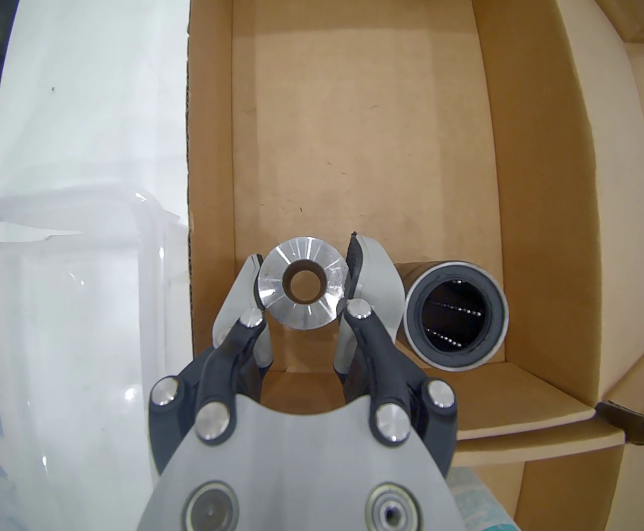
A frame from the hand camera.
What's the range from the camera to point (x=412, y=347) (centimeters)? 10.6 centimeters
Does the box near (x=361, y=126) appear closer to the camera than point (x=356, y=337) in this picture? no
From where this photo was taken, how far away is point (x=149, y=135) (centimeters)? 18.3 centimeters
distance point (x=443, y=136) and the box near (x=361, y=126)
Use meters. 0.062 meters
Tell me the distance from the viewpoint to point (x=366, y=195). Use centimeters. 17.7 centimeters
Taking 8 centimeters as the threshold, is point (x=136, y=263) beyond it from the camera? yes
